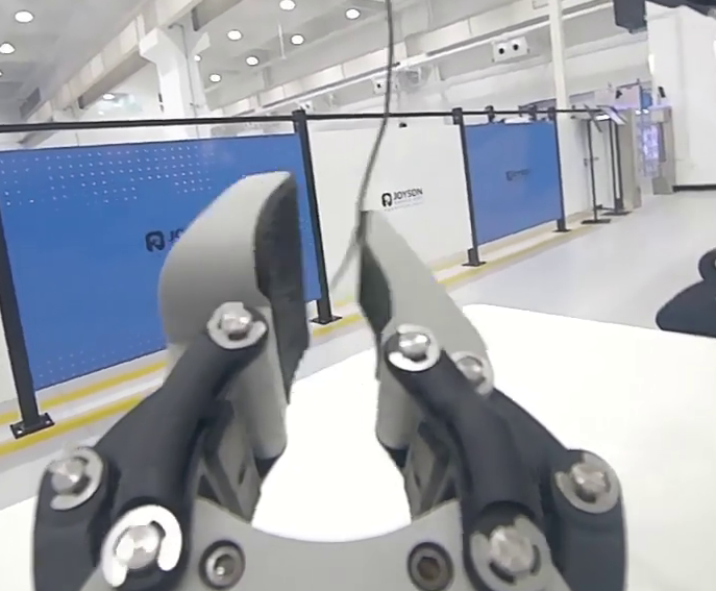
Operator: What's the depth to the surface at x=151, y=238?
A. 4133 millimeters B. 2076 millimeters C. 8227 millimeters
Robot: B
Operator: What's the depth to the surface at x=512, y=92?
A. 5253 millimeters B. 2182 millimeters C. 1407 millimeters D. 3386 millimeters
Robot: A
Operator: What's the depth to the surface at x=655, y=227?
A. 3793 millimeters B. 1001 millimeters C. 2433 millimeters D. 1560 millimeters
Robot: A
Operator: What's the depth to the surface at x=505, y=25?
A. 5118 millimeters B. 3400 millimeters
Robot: A
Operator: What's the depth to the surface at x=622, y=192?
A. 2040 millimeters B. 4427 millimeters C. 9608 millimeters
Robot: B
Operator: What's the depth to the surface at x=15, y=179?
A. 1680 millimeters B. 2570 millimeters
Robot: A
